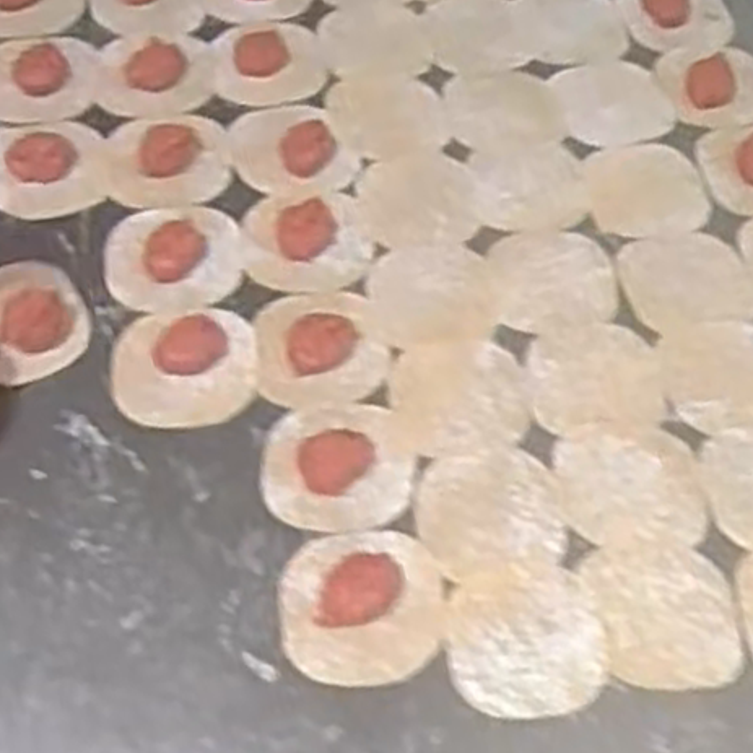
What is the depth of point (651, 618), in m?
0.61
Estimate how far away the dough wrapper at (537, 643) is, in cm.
60.4
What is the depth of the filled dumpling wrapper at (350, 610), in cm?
60.6
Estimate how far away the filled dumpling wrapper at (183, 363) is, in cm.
68.8
